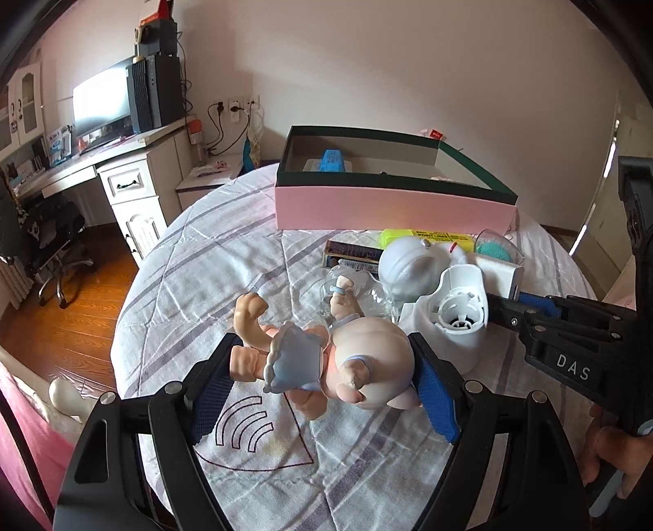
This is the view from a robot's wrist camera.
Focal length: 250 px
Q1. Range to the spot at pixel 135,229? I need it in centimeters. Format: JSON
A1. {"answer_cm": 90.8}

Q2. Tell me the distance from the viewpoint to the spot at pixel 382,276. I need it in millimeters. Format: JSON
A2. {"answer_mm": 158}

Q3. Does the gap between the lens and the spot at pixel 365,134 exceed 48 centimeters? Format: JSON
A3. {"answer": false}

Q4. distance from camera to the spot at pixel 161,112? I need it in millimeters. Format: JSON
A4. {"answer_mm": 766}

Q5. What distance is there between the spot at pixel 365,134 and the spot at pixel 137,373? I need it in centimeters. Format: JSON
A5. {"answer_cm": 44.0}

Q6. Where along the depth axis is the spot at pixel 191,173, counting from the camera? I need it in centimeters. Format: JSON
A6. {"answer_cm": 104.1}

